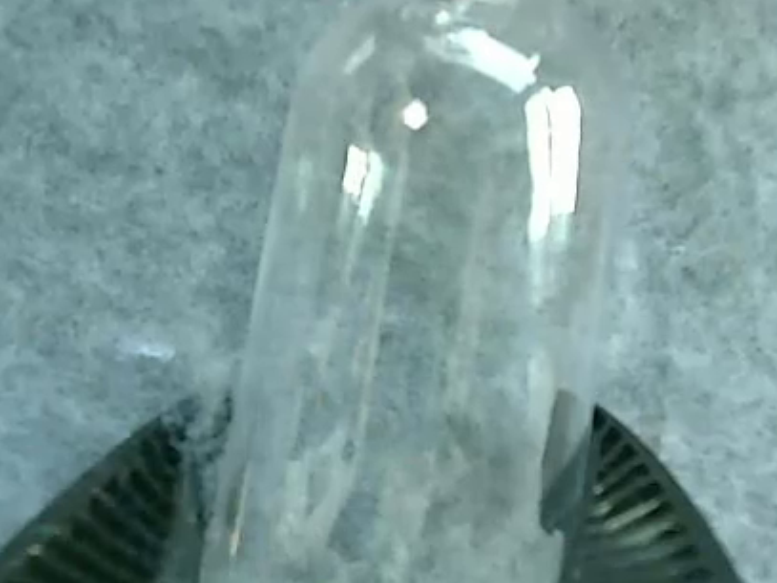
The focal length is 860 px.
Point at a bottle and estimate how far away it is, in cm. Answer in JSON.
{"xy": [413, 402], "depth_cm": 13.5}
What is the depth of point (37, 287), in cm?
11.7
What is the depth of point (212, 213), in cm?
12.2
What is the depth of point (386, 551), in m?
0.133
